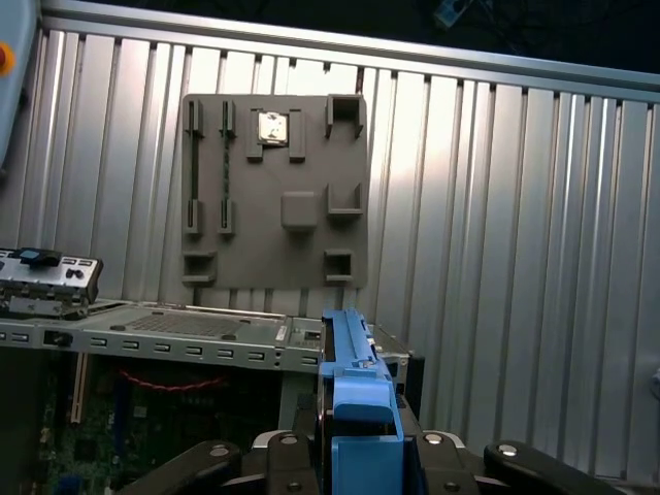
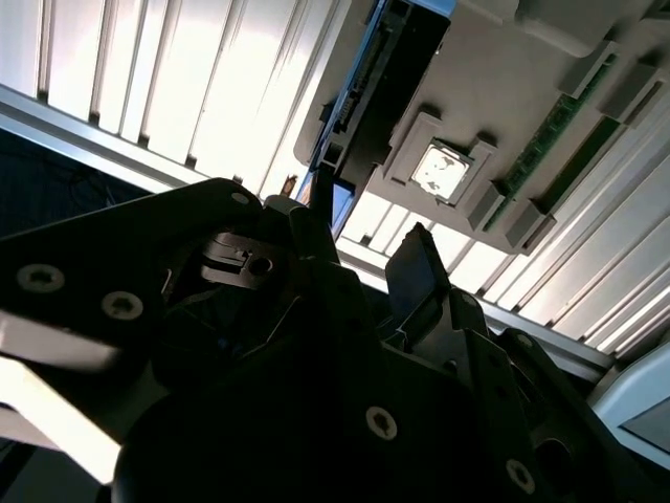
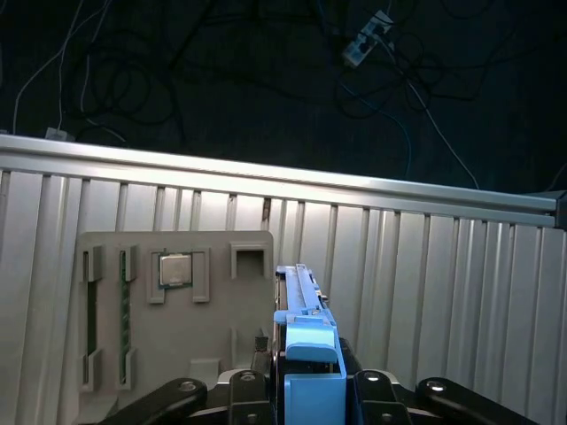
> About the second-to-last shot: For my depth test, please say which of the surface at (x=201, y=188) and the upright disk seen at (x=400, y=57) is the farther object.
the upright disk seen at (x=400, y=57)
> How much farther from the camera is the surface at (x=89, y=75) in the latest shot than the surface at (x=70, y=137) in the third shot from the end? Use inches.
28.6 in
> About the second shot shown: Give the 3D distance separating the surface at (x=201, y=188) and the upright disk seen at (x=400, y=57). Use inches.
3.4 in
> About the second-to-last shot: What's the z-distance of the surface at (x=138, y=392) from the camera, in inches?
2.6 in
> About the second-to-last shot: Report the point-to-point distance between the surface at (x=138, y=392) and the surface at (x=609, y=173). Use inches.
14.1 in
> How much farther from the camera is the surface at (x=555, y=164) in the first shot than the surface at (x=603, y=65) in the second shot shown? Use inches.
9.2 in
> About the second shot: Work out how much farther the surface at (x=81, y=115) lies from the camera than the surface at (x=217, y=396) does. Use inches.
10.0 in
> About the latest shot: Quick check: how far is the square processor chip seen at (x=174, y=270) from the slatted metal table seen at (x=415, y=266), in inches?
11.2 in
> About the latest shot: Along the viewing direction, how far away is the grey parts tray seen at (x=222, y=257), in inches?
15.4 in
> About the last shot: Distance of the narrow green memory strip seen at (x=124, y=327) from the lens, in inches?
14.1 in
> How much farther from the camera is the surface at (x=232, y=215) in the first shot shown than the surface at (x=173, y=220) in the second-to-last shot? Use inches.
13.9 in
